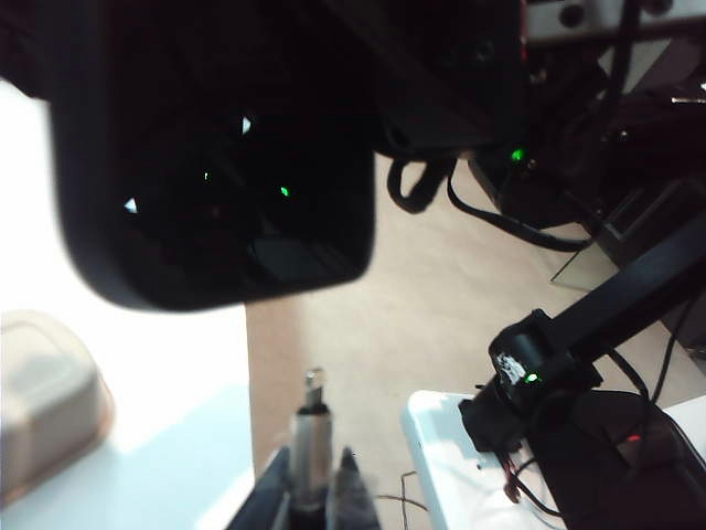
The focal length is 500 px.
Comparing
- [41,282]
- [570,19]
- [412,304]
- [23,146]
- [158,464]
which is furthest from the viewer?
[412,304]

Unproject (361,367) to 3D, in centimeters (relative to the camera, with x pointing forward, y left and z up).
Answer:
(172.7, 0.4, -34.8)

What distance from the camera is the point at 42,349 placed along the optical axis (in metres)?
0.33

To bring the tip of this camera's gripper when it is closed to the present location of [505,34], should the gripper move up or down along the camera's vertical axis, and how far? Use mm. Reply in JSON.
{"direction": "up", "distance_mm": 98}

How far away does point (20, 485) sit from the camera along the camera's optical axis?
30.4cm

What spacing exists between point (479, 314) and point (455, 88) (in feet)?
7.50

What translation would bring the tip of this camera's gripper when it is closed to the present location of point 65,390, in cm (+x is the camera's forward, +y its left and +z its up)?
(21.7, 17.4, -3.9)

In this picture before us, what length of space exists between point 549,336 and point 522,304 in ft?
7.54

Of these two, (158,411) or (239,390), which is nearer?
(158,411)

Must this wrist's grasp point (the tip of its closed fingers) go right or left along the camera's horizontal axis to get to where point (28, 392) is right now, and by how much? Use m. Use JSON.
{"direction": "left", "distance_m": 0.190}

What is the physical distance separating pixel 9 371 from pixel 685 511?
2.207 ft

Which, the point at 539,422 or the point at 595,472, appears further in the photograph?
the point at 595,472

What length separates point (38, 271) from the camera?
42.8 cm

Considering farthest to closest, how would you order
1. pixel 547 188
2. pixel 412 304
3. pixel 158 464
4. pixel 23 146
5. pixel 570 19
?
pixel 412 304, pixel 23 146, pixel 158 464, pixel 547 188, pixel 570 19

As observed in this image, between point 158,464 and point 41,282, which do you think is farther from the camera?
point 41,282

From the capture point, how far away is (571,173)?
0.859ft

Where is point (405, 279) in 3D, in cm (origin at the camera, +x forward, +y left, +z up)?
(226.7, -19.5, -6.2)

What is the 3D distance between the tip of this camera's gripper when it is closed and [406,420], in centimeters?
43.6

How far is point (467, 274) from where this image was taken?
2.58m

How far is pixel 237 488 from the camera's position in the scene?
0.37 meters

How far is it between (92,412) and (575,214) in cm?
33.3

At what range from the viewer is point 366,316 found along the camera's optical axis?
76.77 inches

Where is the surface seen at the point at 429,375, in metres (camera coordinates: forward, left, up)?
(1.856, -0.249, -0.407)

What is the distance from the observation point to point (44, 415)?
0.983 ft

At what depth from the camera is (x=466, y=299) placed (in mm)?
2383

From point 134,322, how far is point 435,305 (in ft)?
6.13

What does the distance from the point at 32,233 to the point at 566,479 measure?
1.901 ft
